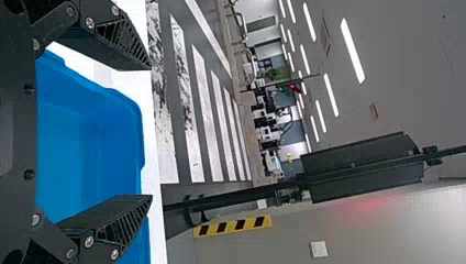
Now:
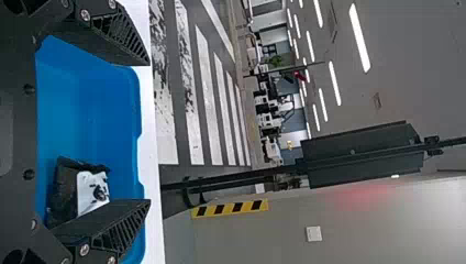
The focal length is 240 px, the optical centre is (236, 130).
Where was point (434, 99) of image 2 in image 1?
[430, 108]
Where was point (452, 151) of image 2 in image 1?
[451, 160]
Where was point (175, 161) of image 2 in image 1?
[175, 179]
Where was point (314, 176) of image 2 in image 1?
[316, 190]
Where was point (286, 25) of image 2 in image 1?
[280, 40]
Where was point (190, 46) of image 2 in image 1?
[187, 65]
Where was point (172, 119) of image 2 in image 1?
[171, 137]
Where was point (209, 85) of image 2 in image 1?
[207, 102]
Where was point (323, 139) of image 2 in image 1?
[323, 152]
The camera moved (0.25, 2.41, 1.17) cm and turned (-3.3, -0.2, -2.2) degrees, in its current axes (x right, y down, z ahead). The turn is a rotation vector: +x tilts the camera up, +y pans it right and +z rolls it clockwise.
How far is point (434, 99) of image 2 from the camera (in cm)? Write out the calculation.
Match in image 1: (430, 108)
Lens distortion: small
Without the rotation = (430, 108) rotated by (3.3, 0.2, 2.2) degrees = (434, 101)
Disparity in y = 101 − 99 = 2 px, too small to triangulate
Depth by eye ≈ 260.2 cm
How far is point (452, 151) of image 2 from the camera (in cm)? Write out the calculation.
Match in image 1: (451, 160)
Lens distortion: small
Without the rotation = (451, 160) rotated by (3.3, 0.2, 2.2) degrees = (450, 154)
Disparity in y = 154 − 151 = 3 px, too small to triangulate
Depth by eye ≈ 243.6 cm
